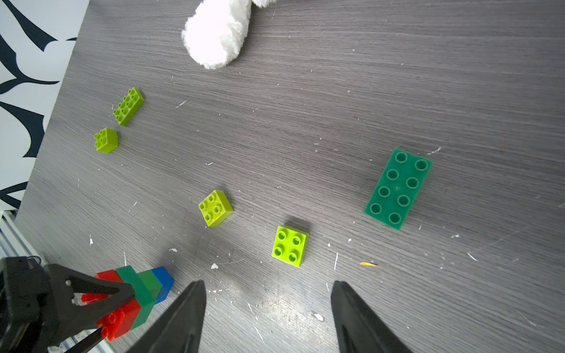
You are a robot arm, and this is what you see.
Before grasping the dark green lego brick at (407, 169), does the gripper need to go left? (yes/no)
no
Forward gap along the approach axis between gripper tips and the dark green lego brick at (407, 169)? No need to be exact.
0.10 metres in the pointing direction.
